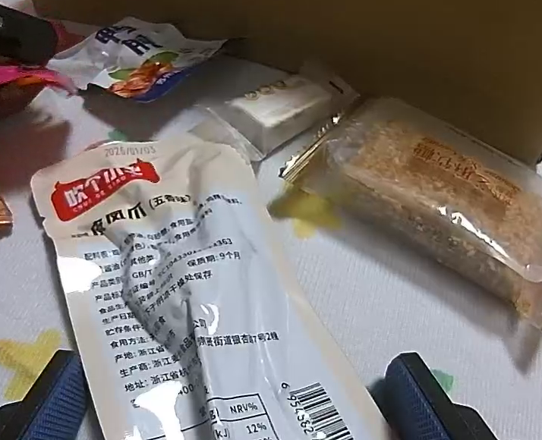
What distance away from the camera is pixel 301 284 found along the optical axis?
137 mm

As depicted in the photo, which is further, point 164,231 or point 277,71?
point 277,71

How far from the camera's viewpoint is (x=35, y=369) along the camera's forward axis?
111 mm

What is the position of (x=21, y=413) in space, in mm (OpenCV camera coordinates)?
(-50, 39, 79)

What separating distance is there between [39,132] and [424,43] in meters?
0.161

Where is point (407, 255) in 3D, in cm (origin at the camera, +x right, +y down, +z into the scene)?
(4.4, 1.1, 14.6)

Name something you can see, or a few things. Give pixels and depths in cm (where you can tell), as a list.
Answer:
- long white pouch (211, 340): 10.3 cm
- small white bar (287, 108): 17.0 cm
- clear-wrapped cake (454, 203)

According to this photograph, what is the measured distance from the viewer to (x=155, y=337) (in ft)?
0.374

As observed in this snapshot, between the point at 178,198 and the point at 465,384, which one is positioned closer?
the point at 465,384

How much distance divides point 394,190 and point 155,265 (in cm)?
7.5

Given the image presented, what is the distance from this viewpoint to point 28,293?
0.418 ft

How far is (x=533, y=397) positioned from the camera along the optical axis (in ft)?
0.379

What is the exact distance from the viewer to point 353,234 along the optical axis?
5.93 inches

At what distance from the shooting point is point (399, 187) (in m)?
0.142

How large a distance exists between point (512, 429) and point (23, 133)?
0.683 ft

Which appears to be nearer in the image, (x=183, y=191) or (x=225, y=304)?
(x=225, y=304)

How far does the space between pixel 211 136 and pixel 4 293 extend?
0.308ft

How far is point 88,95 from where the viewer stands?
0.194 m
